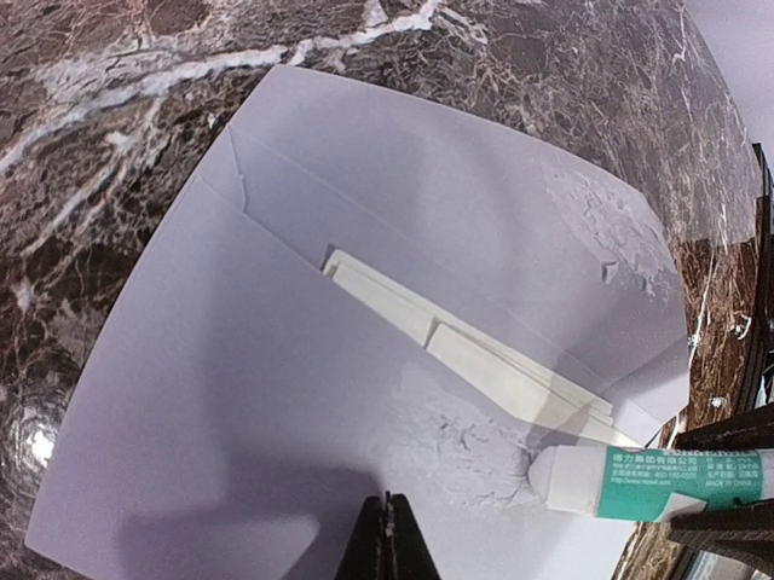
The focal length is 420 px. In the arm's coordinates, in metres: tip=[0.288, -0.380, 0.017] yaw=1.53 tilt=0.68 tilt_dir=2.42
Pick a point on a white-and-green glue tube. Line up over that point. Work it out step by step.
White-and-green glue tube: pixel (602, 482)
Going straight down, the gripper lands at: (377, 504)
Offset right in the picture ~ 0.058 m
Offset up in the picture ~ -0.001 m
Picture right, in the arm's axes = (cos(yaw), sin(yaw)) = (cos(1.53), sin(1.53)) = (0.041, 0.999)
Picture up, in the arm's axes = (-sin(yaw), cos(yaw)) = (-0.999, 0.041)
Move = offset right * picture right + offset up * picture up = 0.058 * (0.041, 0.999) + (-0.001) * (-0.999, 0.041) = (0.003, 0.058) m
New position = tip + move = (0.288, -0.380) + (0.003, 0.058) = (0.291, -0.322) m
Length of the move = sqrt(0.003**2 + 0.058**2) = 0.058 m
Lined up to begin with (within 0.02 m)? 0.058 >= 0.02, so no
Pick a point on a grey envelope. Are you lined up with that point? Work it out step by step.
Grey envelope: pixel (248, 401)
Going straight down, the gripper lands at: (377, 504)
Offset right in the picture ~ -0.030 m
Offset up in the picture ~ 0.030 m
Picture right, in the arm's axes = (cos(yaw), sin(yaw)) = (cos(1.53), sin(1.53)) = (0.041, 0.999)
Picture up, in the arm's axes = (-sin(yaw), cos(yaw)) = (-0.999, 0.041)
Move = offset right * picture right + offset up * picture up = -0.030 * (0.041, 0.999) + 0.030 * (-0.999, 0.041) = (-0.031, -0.029) m
New position = tip + move = (0.288, -0.380) + (-0.031, -0.029) = (0.257, -0.409) m
Length of the move = sqrt((-0.031)**2 + (-0.029)**2) = 0.042 m
Lined up (within 0.02 m)? 0.042 >= 0.02, so no
